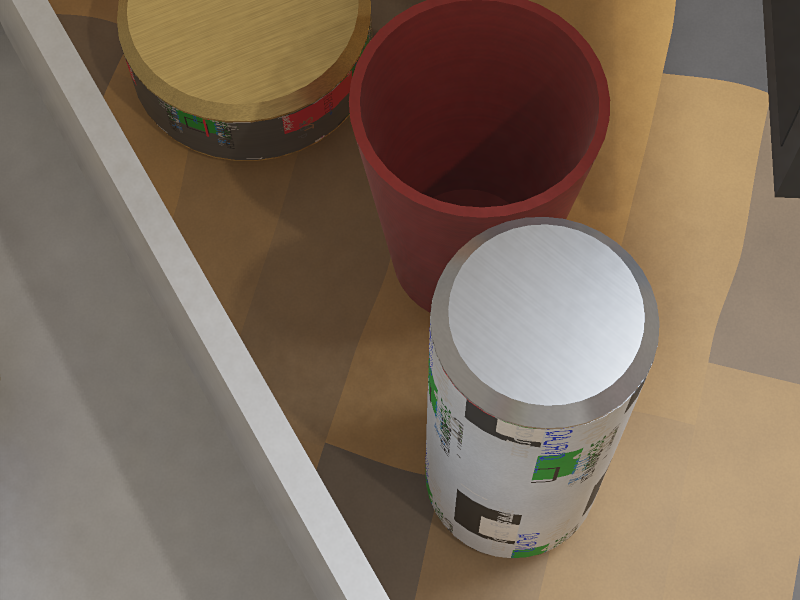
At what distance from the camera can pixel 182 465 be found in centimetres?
46.1

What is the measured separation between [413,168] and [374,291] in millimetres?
44

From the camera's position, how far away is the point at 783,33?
15.04 inches

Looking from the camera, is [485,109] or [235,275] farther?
[235,275]

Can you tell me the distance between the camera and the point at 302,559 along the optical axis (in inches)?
16.25

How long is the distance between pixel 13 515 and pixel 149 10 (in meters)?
0.170

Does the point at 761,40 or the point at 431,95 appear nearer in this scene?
the point at 431,95

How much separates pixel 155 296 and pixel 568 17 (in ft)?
0.605

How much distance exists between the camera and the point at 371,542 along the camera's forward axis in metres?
0.454

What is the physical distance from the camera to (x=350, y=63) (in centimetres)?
48.4

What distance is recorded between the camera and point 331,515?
1.097ft

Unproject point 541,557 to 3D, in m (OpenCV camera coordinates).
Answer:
(0.043, 0.079, 0.452)

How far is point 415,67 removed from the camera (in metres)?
0.432

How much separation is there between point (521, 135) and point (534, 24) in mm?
52

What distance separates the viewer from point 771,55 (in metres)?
0.397

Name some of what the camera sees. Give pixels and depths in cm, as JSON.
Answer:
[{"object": "cup", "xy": [473, 125], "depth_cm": 46.6}]

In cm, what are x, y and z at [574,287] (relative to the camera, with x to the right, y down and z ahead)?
(4.0, -0.3, 34.1)

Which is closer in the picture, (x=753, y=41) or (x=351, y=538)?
(x=351, y=538)
